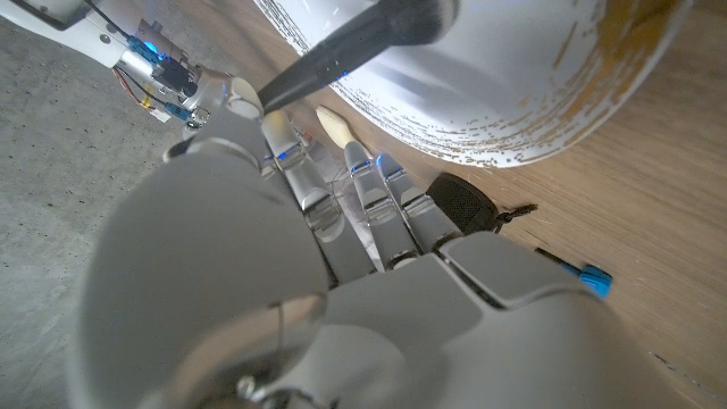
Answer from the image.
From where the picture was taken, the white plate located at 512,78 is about 0.11 m away.
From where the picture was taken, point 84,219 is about 0.74 m away.
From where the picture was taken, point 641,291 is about 0.20 m away.
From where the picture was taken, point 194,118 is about 0.36 m away.
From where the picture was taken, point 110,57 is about 0.27 m away.
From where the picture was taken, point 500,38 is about 0.10 m away.
